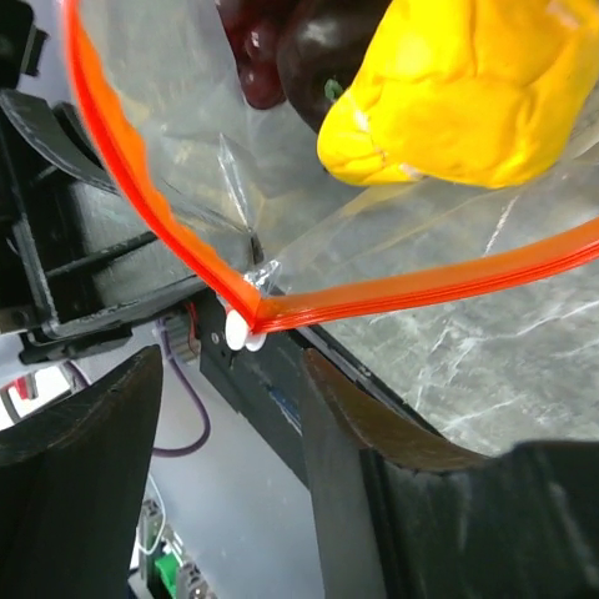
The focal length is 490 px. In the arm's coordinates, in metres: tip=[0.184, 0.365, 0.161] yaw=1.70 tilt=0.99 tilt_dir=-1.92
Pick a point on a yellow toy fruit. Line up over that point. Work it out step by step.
Yellow toy fruit: at (469, 90)
Going straight down, the gripper lands at: (492, 250)
Offset right in the picture ≈ 0.031 m, ignoring height (the point only appears left of the landing spot because of the viewpoint)
Offset up in the picture ≈ 0.075 m
Picture right, in the arm's axes = (cos(yaw), sin(yaw)) = (cos(1.70), sin(1.70)) = (-0.129, 0.992)
Picture up, in the arm's axes = (-sin(yaw), cos(yaw)) = (-0.992, -0.129)
Move = offset right × picture right + offset up × picture up = 0.031 × (-0.129, 0.992) + 0.075 × (-0.992, -0.129) = (-0.078, 0.021) m
Goal = tip + move = (0.184, 0.365) + (-0.078, 0.021) = (0.106, 0.386) m
Distance to move = √((-0.078)² + 0.021²) = 0.081 m
Lined up already (within 0.02 m)? 0.081 ≥ 0.02, so no
